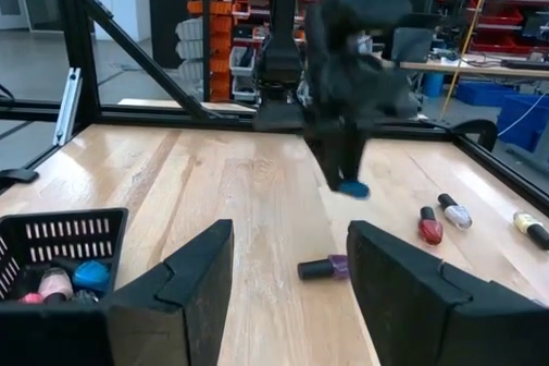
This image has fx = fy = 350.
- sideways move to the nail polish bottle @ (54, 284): Left by 180 millimeters
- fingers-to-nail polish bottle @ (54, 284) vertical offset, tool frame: Down by 138 millimeters
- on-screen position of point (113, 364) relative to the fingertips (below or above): Below
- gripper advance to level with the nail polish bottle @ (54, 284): 147 millimeters
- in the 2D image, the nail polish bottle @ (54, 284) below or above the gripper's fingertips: Below
